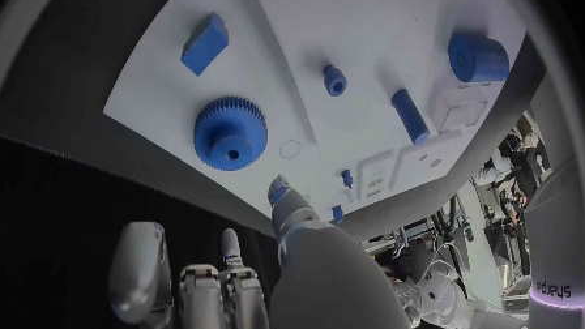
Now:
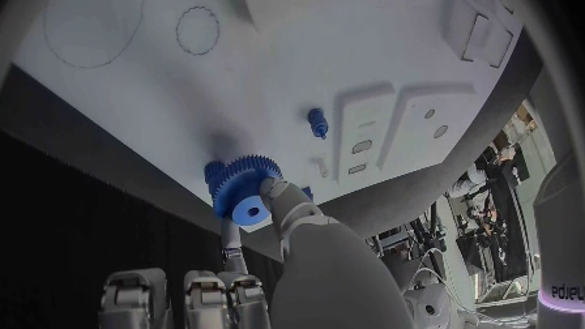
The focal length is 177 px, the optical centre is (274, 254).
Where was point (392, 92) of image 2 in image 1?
[392, 155]
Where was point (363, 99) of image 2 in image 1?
[374, 163]
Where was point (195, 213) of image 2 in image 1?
[262, 225]
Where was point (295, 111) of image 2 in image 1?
[334, 172]
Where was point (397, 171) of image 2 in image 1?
[405, 188]
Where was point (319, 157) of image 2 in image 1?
[347, 190]
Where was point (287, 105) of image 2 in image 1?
[330, 171]
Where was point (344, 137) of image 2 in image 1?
[363, 181]
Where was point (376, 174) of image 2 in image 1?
[388, 192]
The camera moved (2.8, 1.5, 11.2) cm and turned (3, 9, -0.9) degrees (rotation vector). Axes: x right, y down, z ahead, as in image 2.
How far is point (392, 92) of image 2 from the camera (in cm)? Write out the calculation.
Match in image 1: (392, 155)
Lens distortion: too large to triangulate
Depth by eye ≈ 10.4 cm
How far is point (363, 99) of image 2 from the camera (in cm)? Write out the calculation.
Match in image 1: (374, 163)
Lens distortion: too large to triangulate
Depth by eye ≈ 10.9 cm
